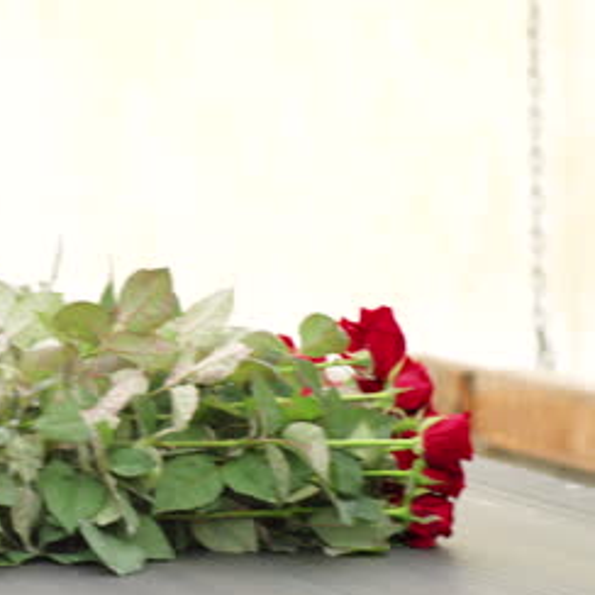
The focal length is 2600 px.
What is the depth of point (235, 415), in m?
1.775
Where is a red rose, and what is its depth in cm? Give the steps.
Pixel: (376, 340)
Edges: (362, 310), (393, 366)
Span in pixels = √((393 − 362)² + (366 − 310)²) = 64 px
Physical span ≈ 4.6 cm
Depth = focal length × physical span / span in pixels = 2600 × 4.6 / 64 = 186.9 cm
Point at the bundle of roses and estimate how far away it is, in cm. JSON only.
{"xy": [28, 427], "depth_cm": 173.5}
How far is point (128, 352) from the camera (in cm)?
177.6
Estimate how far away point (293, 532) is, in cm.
177.2
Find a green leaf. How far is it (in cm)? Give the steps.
Pixel: (349, 532)
Edges: (310, 525), (386, 540)
Span in pixels = √((386 − 310)² + (540 − 525)²) = 77 px
Physical span ≈ 5.2 cm
Depth = focal length × physical span / span in pixels = 2600 × 5.2 / 77 = 175.6 cm
